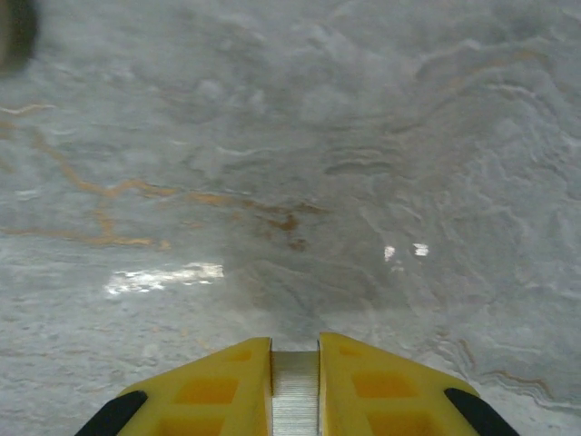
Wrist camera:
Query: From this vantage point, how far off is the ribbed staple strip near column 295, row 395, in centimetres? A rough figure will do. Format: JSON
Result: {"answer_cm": 9}
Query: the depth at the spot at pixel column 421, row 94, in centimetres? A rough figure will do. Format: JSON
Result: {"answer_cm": 9}
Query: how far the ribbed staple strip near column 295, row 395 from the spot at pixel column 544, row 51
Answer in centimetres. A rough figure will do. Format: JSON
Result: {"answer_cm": 10}
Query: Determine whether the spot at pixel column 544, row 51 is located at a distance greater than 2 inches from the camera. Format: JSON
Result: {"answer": true}
